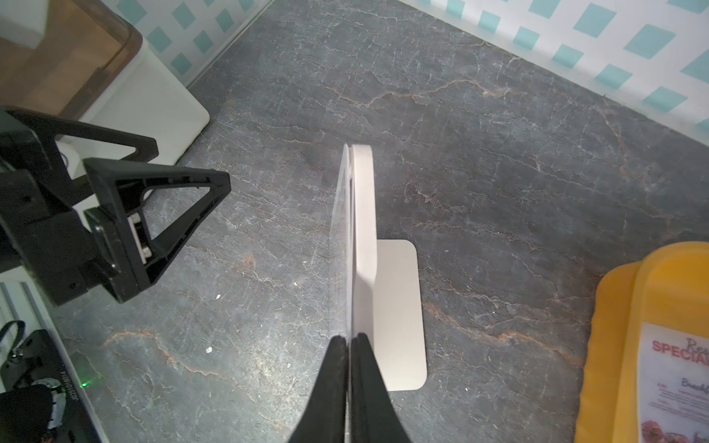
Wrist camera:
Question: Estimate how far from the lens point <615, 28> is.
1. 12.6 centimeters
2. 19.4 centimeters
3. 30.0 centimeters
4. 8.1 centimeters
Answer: 3

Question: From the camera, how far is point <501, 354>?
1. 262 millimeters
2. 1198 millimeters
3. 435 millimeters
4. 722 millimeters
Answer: 1

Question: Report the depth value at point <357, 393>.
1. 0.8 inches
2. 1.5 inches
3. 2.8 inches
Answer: 3

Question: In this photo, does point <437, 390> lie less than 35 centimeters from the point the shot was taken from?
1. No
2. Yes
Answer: 2

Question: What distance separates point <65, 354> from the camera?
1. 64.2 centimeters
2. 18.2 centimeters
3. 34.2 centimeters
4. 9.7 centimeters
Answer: 3

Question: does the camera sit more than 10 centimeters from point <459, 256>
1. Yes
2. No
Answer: 1

